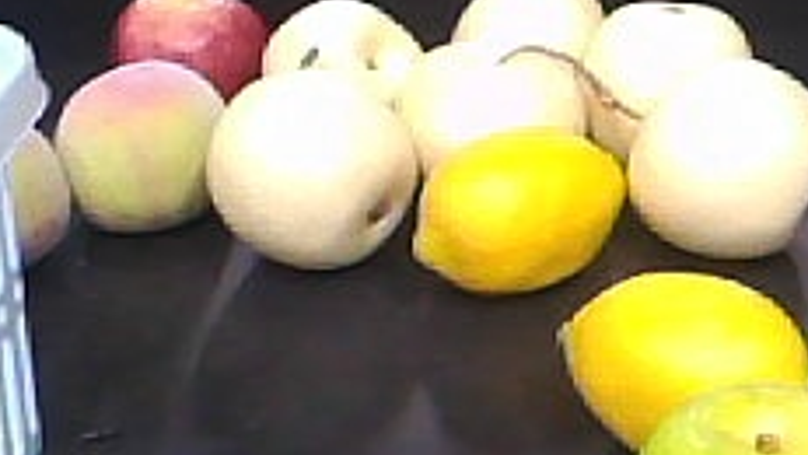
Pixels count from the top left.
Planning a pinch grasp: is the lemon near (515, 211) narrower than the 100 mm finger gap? yes
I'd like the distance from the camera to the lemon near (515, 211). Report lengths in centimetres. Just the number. 66.7
